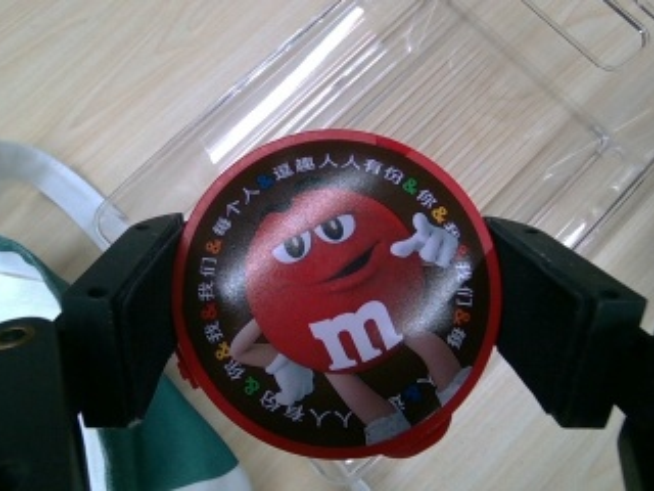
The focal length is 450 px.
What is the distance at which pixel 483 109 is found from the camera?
0.947ft

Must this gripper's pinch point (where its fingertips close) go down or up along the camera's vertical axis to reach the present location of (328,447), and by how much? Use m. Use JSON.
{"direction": "down", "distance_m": 0.032}

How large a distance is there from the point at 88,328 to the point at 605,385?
0.080m

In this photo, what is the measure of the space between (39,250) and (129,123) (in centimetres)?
9.5

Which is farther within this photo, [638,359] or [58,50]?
[58,50]

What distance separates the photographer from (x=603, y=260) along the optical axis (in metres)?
0.278

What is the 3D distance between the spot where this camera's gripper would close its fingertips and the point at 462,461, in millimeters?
200

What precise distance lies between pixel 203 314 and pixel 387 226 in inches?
1.44

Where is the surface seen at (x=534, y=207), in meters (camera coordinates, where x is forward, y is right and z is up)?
(0.280, 0.128, 0.023)

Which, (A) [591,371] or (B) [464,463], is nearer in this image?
(A) [591,371]

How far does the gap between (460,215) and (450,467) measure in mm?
220

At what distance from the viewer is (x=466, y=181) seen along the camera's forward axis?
11.03 inches

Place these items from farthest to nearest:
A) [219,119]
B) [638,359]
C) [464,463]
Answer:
[219,119], [464,463], [638,359]

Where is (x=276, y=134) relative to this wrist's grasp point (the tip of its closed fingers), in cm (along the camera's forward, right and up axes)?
(16.6, -3.5, 7.2)

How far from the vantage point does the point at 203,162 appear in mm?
273

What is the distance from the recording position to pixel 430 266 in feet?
0.264

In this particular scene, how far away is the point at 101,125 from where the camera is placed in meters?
0.273

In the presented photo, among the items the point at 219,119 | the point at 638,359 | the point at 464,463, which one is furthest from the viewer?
the point at 219,119

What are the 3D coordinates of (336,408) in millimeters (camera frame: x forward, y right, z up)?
(76, 1, -28)

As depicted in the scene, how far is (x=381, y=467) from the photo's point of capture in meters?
0.251

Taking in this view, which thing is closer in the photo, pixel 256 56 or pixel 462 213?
pixel 462 213

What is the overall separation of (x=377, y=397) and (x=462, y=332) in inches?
0.75

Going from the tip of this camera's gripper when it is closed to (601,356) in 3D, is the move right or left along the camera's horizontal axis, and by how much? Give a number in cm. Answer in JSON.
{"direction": "right", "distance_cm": 3.9}

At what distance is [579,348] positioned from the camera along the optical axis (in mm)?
70

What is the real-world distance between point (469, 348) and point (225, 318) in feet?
0.142

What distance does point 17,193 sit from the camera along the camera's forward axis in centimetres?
26.3

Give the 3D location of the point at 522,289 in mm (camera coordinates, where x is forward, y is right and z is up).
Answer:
(82, 35, -8)
